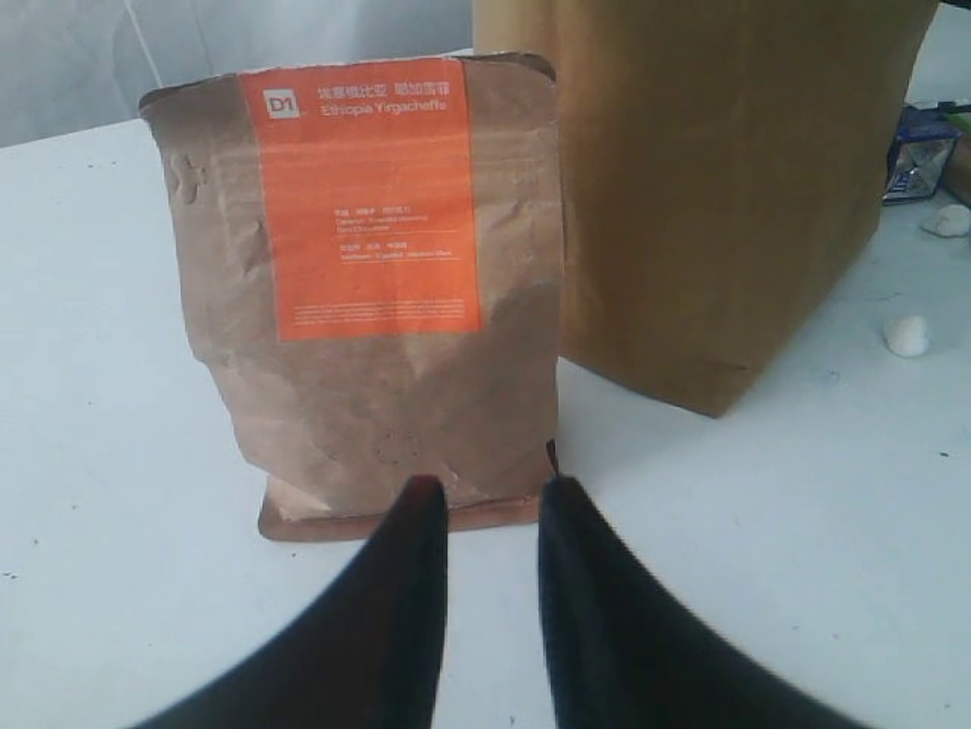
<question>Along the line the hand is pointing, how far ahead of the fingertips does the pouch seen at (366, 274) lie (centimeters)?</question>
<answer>13 cm from the fingertips.</answer>
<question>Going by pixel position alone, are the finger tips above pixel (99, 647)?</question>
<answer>Yes.</answer>
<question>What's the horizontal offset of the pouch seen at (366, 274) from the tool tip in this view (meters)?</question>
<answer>For the pouch seen at (366, 274): 0.04 m left.</answer>
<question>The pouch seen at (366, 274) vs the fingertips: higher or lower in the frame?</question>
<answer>In the frame, the pouch seen at (366, 274) appears higher than the fingertips.</answer>
